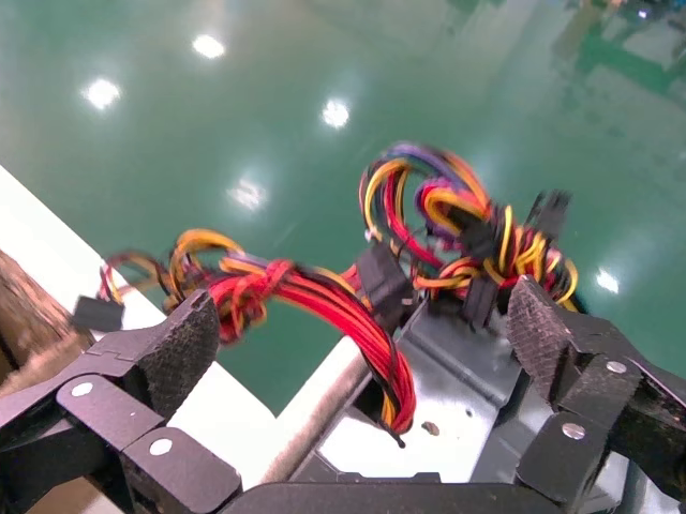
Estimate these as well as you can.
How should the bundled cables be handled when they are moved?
Grasp the bundle gently and avoid pulling sharply on individual wires or connectors.
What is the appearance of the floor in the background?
Green, glossy and reflective
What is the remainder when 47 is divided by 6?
The remainder is 5
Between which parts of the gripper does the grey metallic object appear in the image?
Between its two dark fingers
What's the camera depth reading for point (187, 134)?
1.64 m
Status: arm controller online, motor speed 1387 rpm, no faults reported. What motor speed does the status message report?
The reported motor speed is 1387 rpm.
